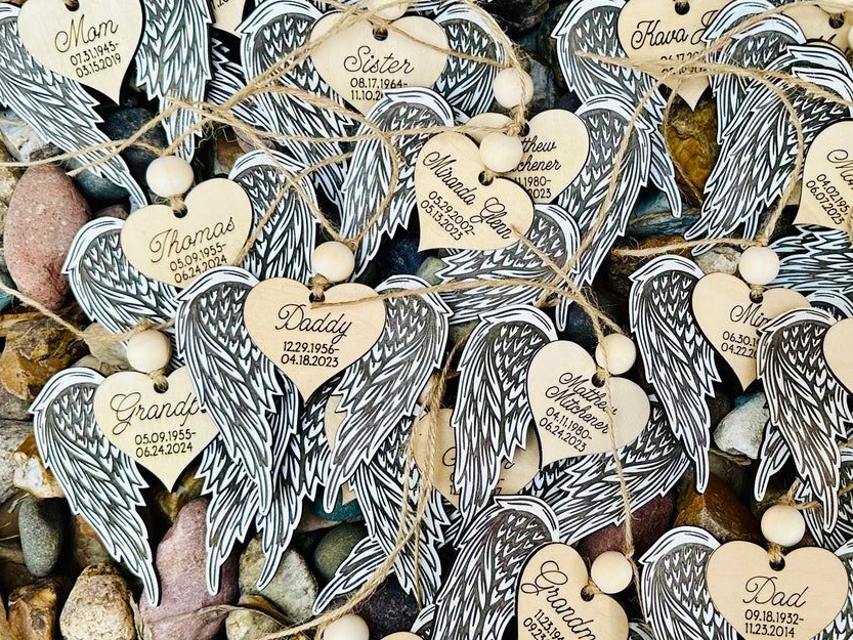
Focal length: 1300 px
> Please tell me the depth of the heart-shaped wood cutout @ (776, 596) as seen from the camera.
46.3 cm.
